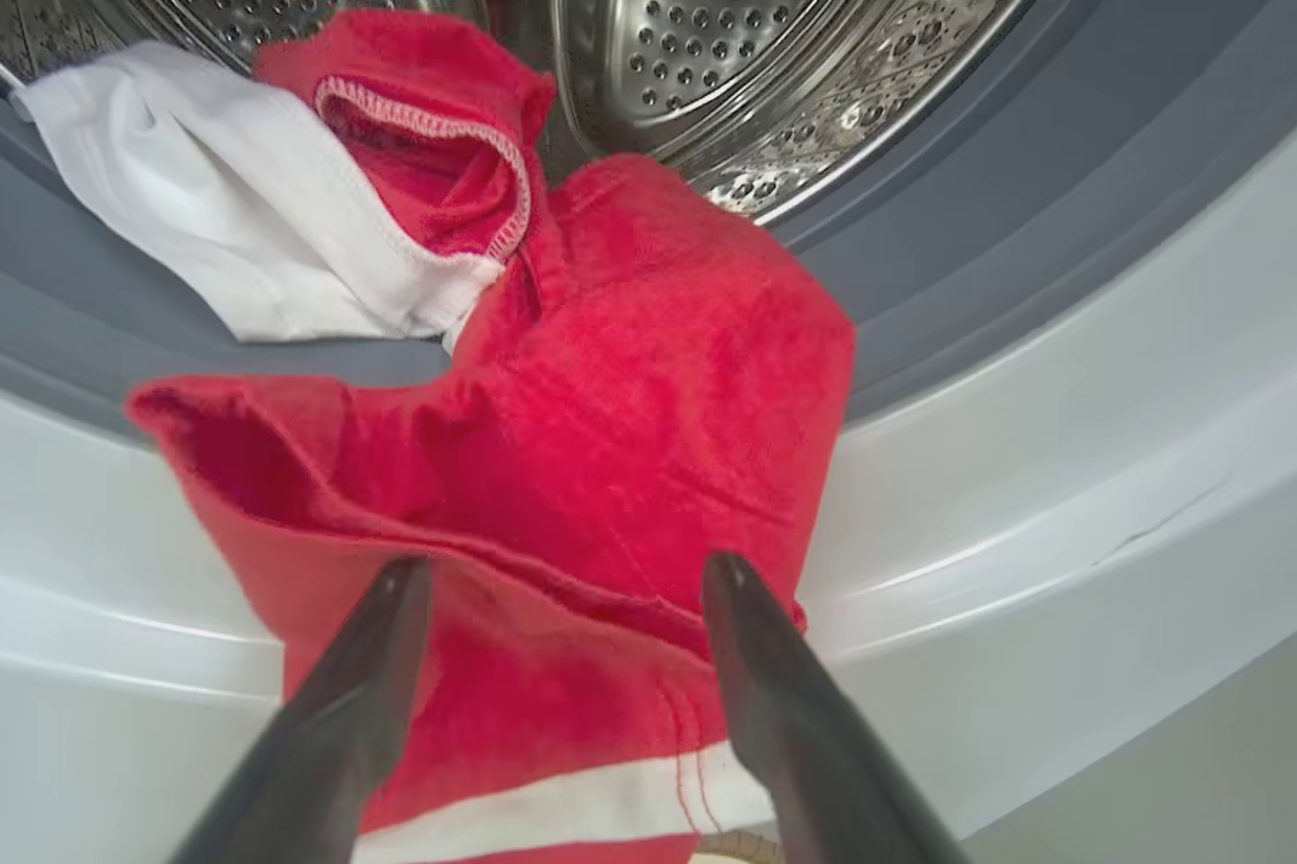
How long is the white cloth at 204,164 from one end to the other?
112 millimetres
